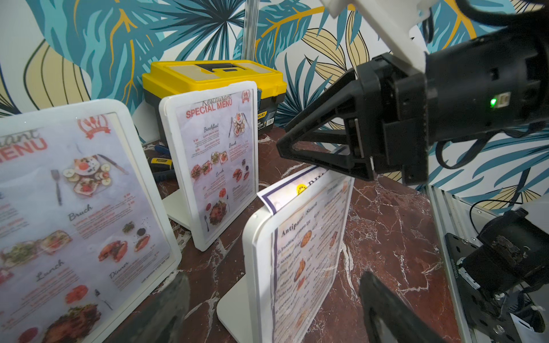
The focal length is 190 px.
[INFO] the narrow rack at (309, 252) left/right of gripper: right
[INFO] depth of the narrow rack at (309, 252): 181 mm
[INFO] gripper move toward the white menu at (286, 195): right by 8 mm, up by 18 mm, forward by 44 mm
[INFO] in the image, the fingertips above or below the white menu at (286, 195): below
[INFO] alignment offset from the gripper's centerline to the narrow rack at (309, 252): right by 33 mm, down by 57 mm
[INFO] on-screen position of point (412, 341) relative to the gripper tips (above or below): below
